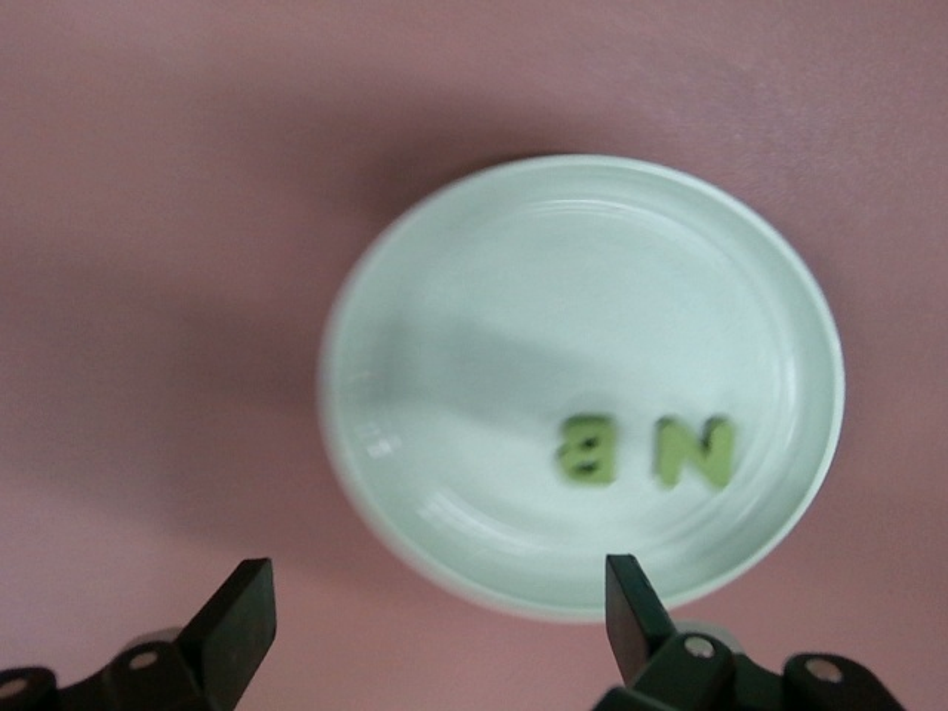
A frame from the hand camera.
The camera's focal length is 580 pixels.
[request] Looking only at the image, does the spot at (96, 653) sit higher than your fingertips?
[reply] no
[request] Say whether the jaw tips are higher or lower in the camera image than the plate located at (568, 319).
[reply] lower
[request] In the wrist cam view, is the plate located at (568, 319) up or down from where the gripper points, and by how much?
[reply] up: 2.6 inches
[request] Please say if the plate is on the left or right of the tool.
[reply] right
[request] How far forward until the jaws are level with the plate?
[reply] 3.0 inches
